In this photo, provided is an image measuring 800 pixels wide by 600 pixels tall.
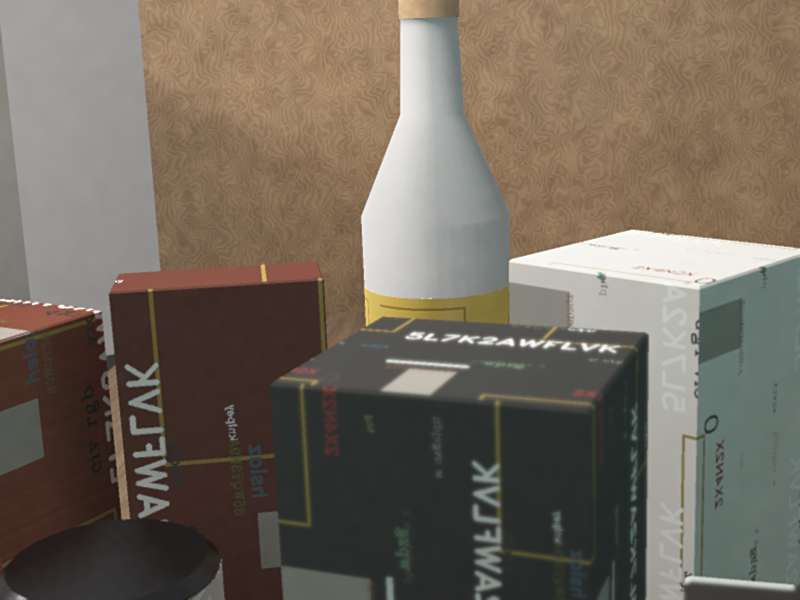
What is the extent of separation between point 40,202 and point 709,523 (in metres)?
3.034

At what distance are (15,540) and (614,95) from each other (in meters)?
0.804

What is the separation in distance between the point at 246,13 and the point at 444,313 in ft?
2.160

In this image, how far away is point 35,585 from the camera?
0.376 m

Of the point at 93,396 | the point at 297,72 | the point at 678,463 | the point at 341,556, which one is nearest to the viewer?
the point at 341,556

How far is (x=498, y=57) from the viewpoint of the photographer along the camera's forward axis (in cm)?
113.4

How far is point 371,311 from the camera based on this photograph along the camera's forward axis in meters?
0.601

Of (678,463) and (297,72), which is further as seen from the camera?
(297,72)

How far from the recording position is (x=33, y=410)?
0.479m

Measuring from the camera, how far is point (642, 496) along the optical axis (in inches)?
11.94

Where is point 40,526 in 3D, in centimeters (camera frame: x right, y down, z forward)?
(-14.8, 9.4, 48.7)

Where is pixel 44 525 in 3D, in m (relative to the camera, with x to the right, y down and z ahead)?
(-0.147, 0.093, 0.489)

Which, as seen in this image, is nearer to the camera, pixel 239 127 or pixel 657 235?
pixel 657 235

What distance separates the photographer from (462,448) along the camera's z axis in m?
0.254

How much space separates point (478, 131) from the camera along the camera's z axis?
1.151 meters

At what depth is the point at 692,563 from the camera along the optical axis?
15.37 inches

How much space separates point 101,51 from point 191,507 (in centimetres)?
294.8

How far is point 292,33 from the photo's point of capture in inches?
45.17

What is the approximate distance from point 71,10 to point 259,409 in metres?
2.930

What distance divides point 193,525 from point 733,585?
1.089 feet

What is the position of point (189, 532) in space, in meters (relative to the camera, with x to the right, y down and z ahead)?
(-0.073, 0.081, 0.412)

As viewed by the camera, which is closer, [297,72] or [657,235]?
[657,235]

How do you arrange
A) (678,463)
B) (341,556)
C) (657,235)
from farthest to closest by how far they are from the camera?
(657,235), (678,463), (341,556)
